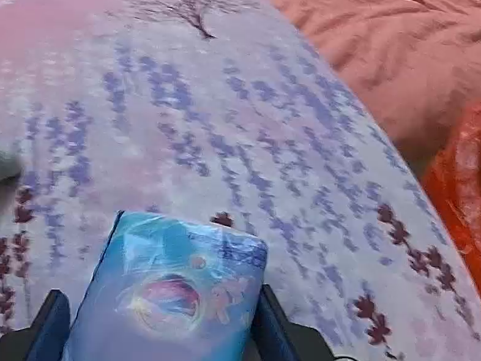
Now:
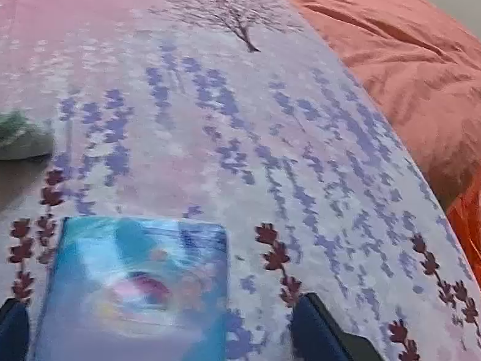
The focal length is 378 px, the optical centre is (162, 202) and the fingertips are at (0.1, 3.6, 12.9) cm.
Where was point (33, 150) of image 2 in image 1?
[2, 174]
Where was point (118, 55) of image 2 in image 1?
[77, 65]
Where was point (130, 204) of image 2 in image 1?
[93, 212]
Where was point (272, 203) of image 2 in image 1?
[227, 192]
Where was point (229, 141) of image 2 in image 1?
[184, 136]
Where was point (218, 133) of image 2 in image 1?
[173, 129]
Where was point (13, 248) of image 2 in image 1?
out of view
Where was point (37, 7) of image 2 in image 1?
[2, 27]
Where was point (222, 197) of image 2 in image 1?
[178, 193]
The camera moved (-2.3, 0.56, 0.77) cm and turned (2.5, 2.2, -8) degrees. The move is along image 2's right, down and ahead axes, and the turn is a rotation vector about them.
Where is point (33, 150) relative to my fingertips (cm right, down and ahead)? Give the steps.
Same point in image 1: (2, 174)
Lens distortion: too large to triangulate
Estimated depth: about 15.3 cm
Right of the camera: about -5.5 cm
Down from the camera: about -2.2 cm
Offset = (right, down, depth) - fingertips = (-5.5, -2.2, 15.3) - (0.1, 3.6, 12.9) = (-5.6, -5.8, 2.4) cm
Between the fingers? no
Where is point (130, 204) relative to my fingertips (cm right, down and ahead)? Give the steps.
Same point in image 1: (93, 212)
Lens distortion: small
Without the rotation = (93, 212) rotated by (-2.5, -2.2, 8) degrees = (76, 218)
Disparity in x = 76 - 130 = -54 px
Pixels from centre = 76 - 162 = -86 px
Depth = (focal length * move right - pixels from centre * move ahead) / disparity = (378 * (-2.3) - (-86) * 0.77) / (-54) = (-869.4 - (-66.22)) / (-54) = -803.18 / (-54) = 14.9 cm
Right of the camera = (x - centre x) * depth / focal length = (130 - 162) * 14.9 / 378 = -1.3 cm
Down from the camera = (y - centre y) * depth / focal length = (204 - 202) * 14.9 / 378 = 0.1 cm
Offset = (right, down, depth) - fingertips = (-1.3, 0.1, 14.9) - (0.1, 3.6, 12.9) = (-1.4, -3.5, 2.0) cm
Between the fingers? no
